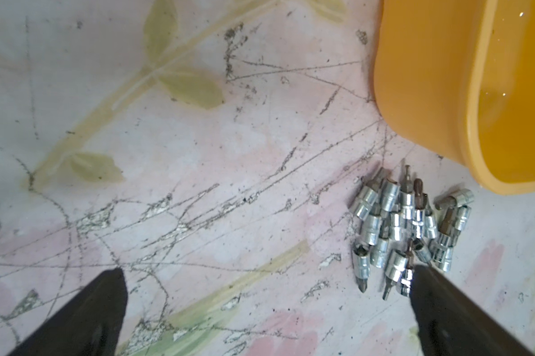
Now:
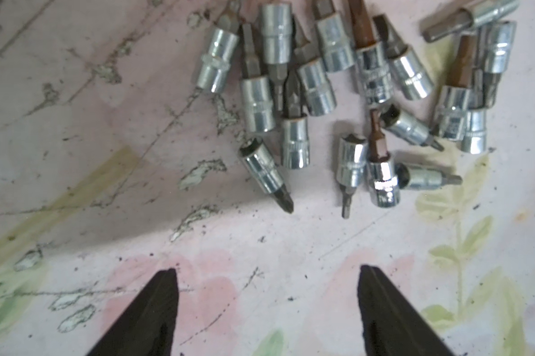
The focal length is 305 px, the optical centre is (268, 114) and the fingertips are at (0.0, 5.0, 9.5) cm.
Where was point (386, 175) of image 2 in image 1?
[409, 277]
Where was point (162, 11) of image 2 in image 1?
[346, 173]
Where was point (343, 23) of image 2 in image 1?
[413, 197]
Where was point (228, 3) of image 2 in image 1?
[375, 177]
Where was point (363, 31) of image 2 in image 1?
[419, 201]
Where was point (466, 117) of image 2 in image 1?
[446, 251]
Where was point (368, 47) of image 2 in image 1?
[421, 210]
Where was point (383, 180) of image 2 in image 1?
[407, 279]
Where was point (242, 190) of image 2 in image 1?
[342, 274]
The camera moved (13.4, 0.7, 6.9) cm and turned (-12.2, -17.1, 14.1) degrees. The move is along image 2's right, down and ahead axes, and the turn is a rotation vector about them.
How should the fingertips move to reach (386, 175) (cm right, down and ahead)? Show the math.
Same point in image 1: (409, 277)
Lens distortion: small
Without the rotation = (409, 277) rotated by (12.2, 17.1, -14.1) degrees = (558, 173)
Shift in x = 558 − 386 = 172 px
Pixels from centre = 558 − 268 = 290 px
Depth = (focal length × move right − pixels from centre × move ahead) ÷ shift = (305 × 13.4 − 290 × 6.9) ÷ 172 = (4087 − 2001) ÷ 172 = 2086 ÷ 172 = 12.1 cm
Right of the camera ≈ 4.8 cm
Down from the camera ≈ 2.3 cm
Offset = (right, down, depth) − fingertips = (4.8, 2.3, 12.1) − (0.0, 5.0, 9.5) = (4.8, -2.7, 2.6) cm
Between the fingers? no
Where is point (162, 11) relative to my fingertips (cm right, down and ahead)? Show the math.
Same point in image 1: (346, 173)
Lens distortion: small
Without the rotation = (346, 173) rotated by (12.2, 17.1, -14.1) degrees = (458, 76)
Shift in x = 458 − 162 = 296 px
Pixels from centre = 458 − 268 = 190 px
Depth = (focal length × move right − pixels from centre × move ahead) ÷ shift = (305 × 13.4 − 190 × 6.9) ÷ 296 = (4087 − 1311) ÷ 296 = 2776 ÷ 296 = 9.4 cm
Right of the camera ≈ -3.3 cm
Down from the camera ≈ -3.0 cm
Offset = (right, down, depth) − fingertips = (-3.3, -3.0, 9.4) − (0.0, 5.0, 9.5) = (-3.3, -8.0, -0.1) cm
Between the fingers? no
